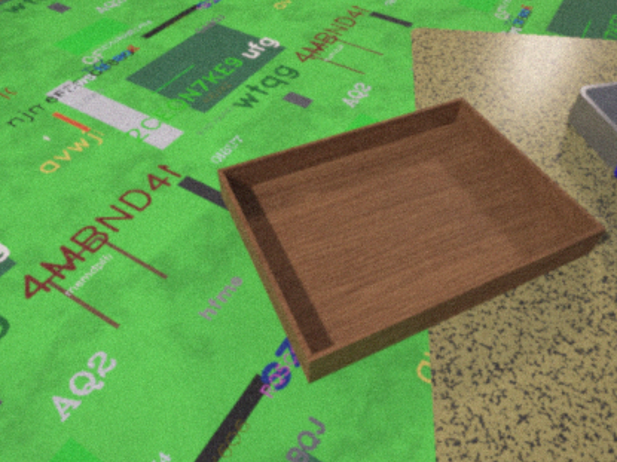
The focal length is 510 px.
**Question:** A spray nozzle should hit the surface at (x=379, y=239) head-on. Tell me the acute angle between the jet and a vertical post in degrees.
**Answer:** 0 deg

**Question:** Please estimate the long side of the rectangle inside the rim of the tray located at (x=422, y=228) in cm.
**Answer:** 18.7 cm

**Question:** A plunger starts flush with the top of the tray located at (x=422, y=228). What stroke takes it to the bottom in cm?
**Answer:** 2.2 cm

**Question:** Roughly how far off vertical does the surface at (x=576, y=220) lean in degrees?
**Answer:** 0 deg

